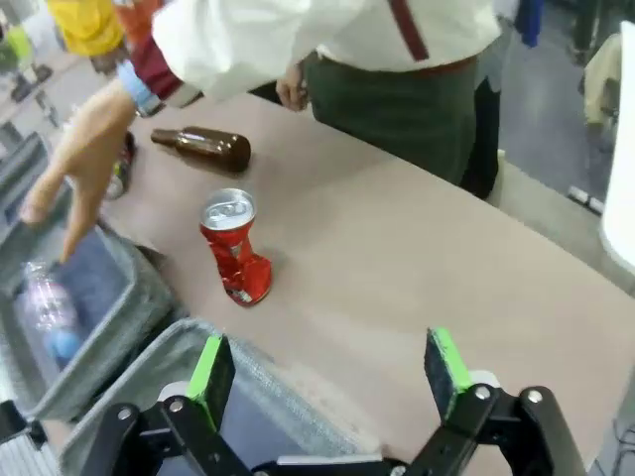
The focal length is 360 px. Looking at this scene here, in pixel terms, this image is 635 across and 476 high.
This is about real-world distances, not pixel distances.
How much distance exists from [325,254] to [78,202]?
0.884 feet

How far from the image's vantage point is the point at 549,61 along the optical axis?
183.6 cm

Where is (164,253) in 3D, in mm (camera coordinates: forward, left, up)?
(444, 203, -12)

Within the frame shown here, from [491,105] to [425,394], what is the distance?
1136 millimetres

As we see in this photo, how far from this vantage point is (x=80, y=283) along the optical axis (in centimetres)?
43.2

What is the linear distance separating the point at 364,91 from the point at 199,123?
0.30 m

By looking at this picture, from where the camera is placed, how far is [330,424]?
235 mm

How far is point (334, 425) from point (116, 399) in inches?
7.68

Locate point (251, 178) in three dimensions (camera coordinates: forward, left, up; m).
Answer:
(0.493, 0.094, 0.092)

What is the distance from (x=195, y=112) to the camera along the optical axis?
619mm

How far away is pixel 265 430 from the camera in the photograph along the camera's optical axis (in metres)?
0.30

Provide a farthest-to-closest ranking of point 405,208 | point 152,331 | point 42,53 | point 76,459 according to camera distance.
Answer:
point 42,53 → point 405,208 → point 152,331 → point 76,459

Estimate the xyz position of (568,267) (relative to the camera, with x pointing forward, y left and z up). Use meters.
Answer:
(0.346, -0.288, -0.026)

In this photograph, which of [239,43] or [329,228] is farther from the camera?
[329,228]

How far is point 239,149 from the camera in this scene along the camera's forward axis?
0.48 m

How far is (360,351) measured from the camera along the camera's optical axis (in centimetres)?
33.9

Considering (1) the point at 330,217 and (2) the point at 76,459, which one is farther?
(1) the point at 330,217

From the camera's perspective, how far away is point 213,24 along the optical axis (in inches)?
9.51

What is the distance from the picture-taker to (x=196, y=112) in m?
0.62

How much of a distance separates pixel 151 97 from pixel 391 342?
32.4 cm

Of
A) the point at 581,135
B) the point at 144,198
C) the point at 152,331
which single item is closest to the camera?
the point at 152,331

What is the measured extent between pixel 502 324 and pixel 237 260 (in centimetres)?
27.1

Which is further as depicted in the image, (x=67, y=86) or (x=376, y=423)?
(x=67, y=86)
